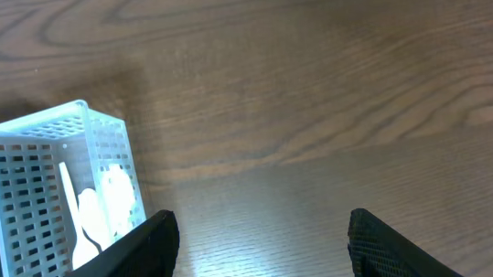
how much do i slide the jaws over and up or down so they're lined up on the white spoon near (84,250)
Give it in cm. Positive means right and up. (-22.2, -22.9)
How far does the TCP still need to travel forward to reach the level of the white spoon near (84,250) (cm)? 20.1
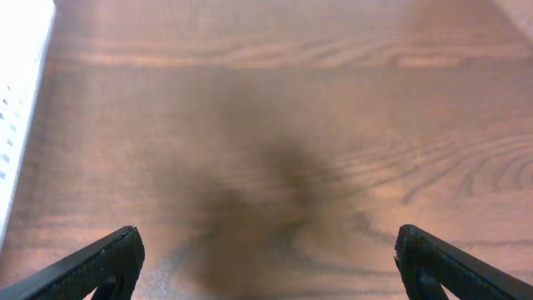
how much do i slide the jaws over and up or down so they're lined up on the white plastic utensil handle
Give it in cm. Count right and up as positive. (-22.9, 8.1)
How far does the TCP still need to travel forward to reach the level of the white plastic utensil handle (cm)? 21.4
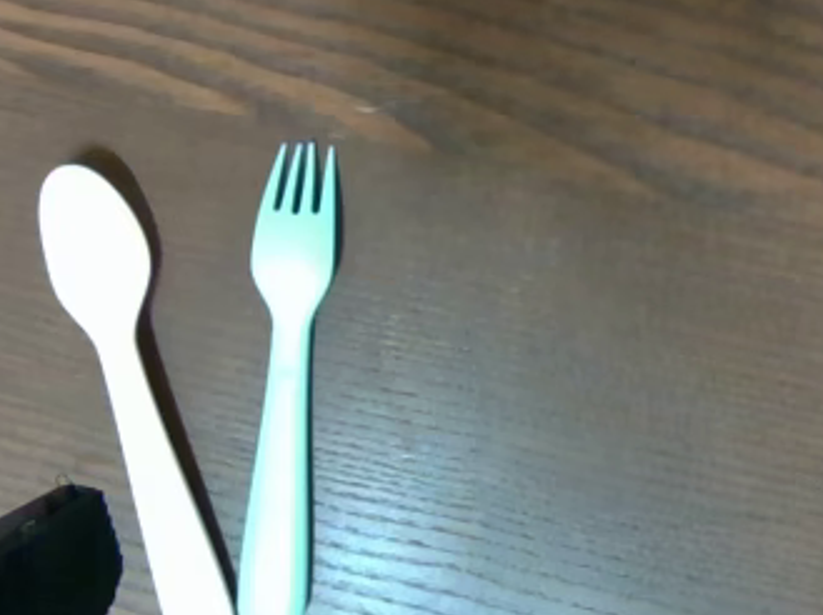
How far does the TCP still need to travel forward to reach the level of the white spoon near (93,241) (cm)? 16.2
